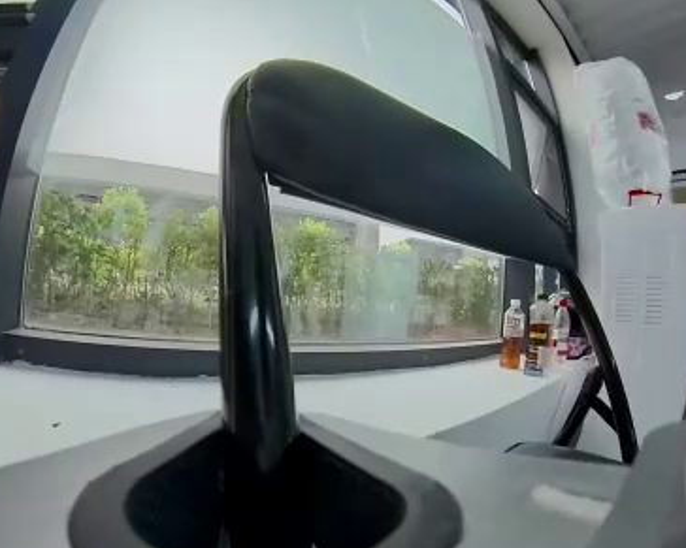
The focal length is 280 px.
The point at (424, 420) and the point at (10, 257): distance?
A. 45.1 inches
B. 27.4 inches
B
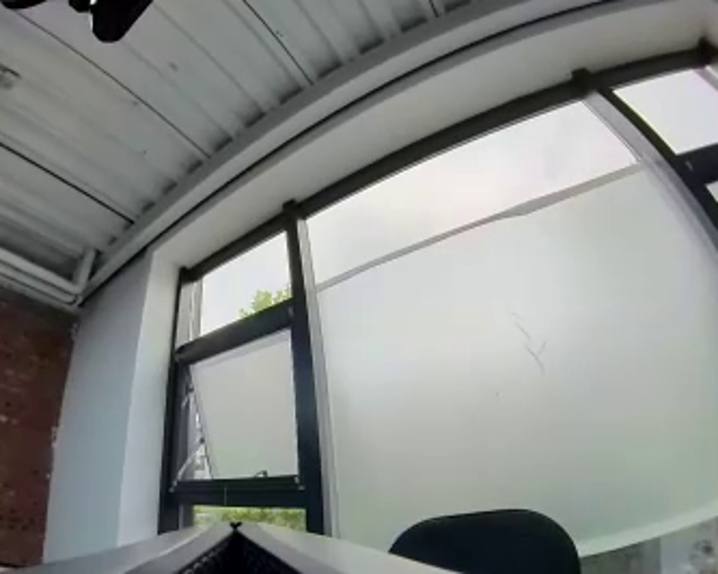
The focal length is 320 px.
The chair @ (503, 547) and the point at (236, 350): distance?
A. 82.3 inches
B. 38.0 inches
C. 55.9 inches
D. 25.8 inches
C
